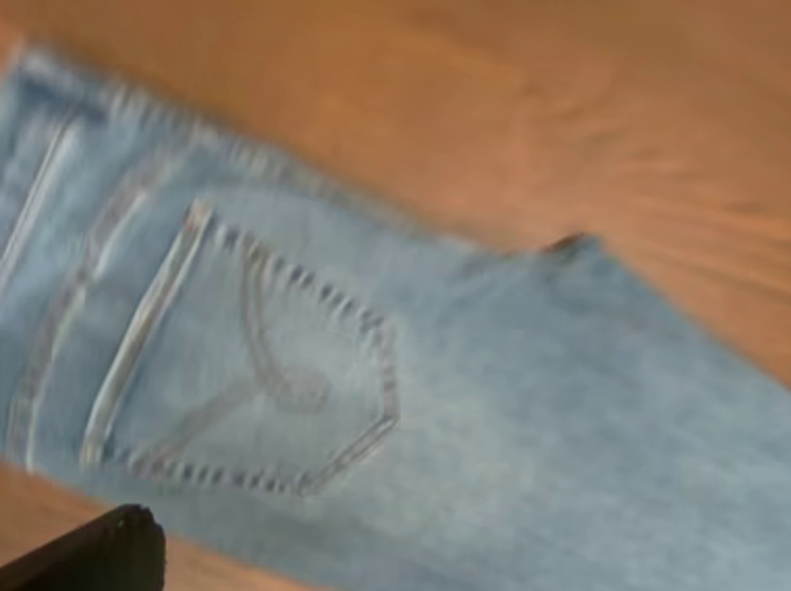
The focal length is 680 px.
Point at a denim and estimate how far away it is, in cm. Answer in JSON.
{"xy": [434, 419], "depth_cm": 39.9}
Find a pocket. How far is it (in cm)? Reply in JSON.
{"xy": [246, 399], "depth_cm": 37.5}
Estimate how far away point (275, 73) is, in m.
0.398
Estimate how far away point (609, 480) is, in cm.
42.1
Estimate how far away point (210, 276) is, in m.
0.376
